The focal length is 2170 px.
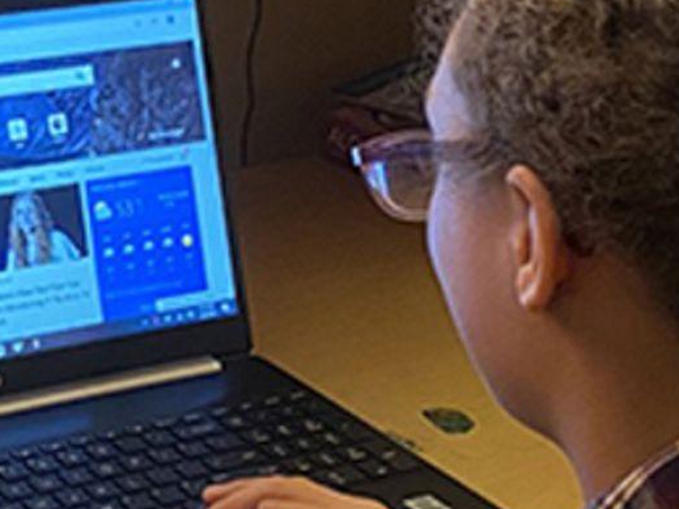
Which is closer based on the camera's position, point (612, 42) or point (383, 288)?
point (612, 42)

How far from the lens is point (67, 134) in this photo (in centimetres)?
134

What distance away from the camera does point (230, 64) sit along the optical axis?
1806 mm

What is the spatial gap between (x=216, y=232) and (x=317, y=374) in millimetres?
115

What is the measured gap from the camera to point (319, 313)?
1.53 m

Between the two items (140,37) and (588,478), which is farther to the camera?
(140,37)

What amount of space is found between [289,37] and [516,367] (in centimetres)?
91

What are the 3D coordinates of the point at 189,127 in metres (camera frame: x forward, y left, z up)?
(1.40, 0.10, 0.08)

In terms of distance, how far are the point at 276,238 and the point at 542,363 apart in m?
0.72

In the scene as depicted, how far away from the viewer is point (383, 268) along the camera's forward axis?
163 cm

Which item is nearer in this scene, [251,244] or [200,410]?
[200,410]

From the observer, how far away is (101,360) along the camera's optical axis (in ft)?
4.41

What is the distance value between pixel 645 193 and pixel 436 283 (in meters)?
0.74

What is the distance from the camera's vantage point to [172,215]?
1.39 m

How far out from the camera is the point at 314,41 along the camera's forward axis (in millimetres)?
1856

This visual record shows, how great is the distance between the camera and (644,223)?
0.89 meters

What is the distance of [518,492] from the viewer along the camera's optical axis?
1280 millimetres

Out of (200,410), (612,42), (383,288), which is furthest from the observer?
(383,288)

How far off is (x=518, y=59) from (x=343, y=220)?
805 millimetres

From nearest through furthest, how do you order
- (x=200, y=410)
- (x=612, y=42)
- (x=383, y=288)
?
(x=612, y=42), (x=200, y=410), (x=383, y=288)

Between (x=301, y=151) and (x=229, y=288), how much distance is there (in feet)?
1.57

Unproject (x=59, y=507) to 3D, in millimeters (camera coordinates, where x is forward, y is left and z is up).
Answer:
(1181, 153, -138)

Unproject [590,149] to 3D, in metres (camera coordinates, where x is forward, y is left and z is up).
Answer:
(0.88, -0.10, 0.04)
